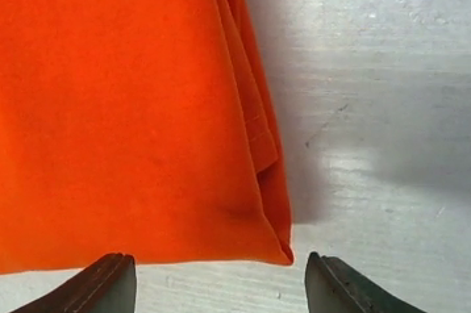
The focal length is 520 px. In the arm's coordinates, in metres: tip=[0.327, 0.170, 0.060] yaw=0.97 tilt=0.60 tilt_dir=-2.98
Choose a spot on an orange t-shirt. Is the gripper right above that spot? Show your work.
Orange t-shirt: pixel (46, 100)
Spot straight below the gripper: (247, 218)
Error right in the picture: about -0.081 m
Error up in the picture: about 0.030 m
Picture right, in the arm's axes = (cos(yaw), sin(yaw)) = (cos(0.97), sin(0.97)) = (0.565, 0.825)
Picture up, in the arm's axes = (-sin(yaw), cos(yaw)) = (-0.825, 0.565)
Move = error right * picture right + error up * picture up = -0.081 * (0.565, 0.825) + 0.030 * (-0.825, 0.565) = (-0.071, -0.050) m
Goal = tip + move = (0.327, 0.170) + (-0.071, -0.050) = (0.256, 0.120) m
Distance to move = sqrt((-0.071)^2 + (-0.050)^2) = 0.087 m
Lined up (within 0.02 m)? 0.087 >= 0.02, so no
